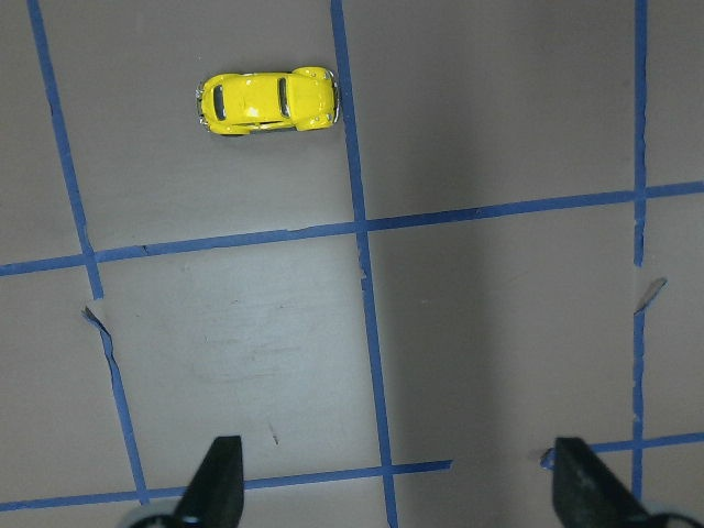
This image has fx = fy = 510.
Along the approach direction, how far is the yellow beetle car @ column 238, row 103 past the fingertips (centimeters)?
It's 25.4 cm.
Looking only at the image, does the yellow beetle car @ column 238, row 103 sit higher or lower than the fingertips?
The yellow beetle car @ column 238, row 103 is higher in the image.
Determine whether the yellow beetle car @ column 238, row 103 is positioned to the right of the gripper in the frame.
No.
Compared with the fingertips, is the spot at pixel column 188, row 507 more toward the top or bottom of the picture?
The spot at pixel column 188, row 507 is nearer the bottom of the picture than the fingertips.
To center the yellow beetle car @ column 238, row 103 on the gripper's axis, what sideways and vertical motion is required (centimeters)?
Shift 10.4 cm left and 15.8 cm up.
